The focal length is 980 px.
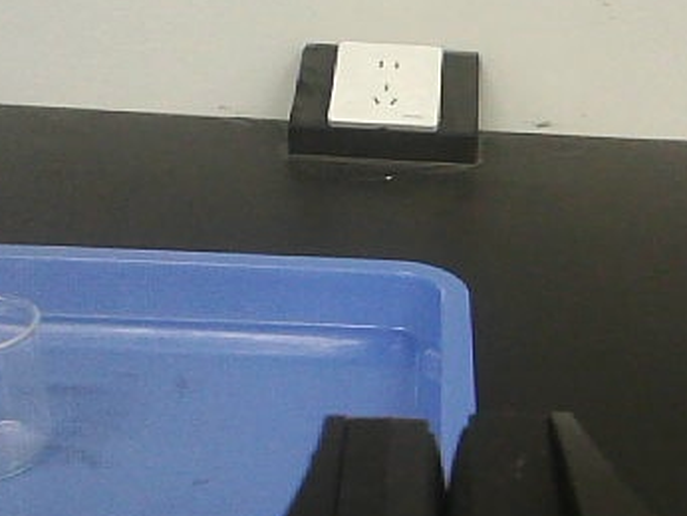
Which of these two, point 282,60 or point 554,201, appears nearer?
point 554,201

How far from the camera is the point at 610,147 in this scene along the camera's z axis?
0.79 metres

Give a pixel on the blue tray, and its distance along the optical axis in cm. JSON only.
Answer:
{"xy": [251, 441], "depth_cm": 44.3}

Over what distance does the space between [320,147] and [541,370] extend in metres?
0.33

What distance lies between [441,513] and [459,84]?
709 mm

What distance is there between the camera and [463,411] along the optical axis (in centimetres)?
41.7

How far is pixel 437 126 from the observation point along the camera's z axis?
0.76 m

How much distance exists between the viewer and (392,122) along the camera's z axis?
0.76 meters

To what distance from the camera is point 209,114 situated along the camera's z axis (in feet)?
2.83

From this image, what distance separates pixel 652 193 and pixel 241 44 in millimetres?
363

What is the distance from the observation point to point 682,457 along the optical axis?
428 millimetres

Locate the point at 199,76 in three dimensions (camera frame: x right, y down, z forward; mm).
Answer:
(-122, -155, 853)

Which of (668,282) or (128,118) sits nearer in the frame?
(668,282)

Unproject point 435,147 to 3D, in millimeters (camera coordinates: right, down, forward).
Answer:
(71, -85, 756)

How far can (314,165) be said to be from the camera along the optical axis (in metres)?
0.75

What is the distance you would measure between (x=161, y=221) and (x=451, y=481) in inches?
22.33

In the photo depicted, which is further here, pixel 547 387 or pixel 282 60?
pixel 282 60

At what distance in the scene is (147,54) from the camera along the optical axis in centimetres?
85.2
